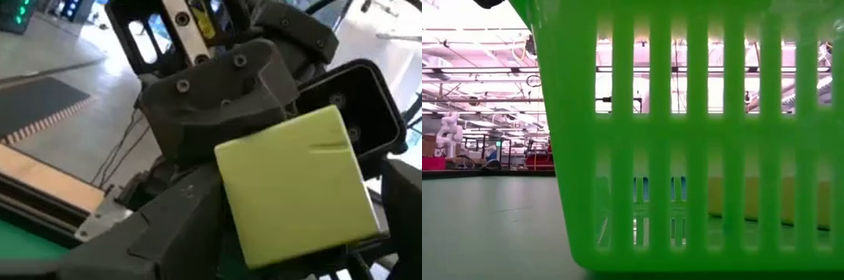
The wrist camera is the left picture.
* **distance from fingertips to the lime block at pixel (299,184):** 0.5in
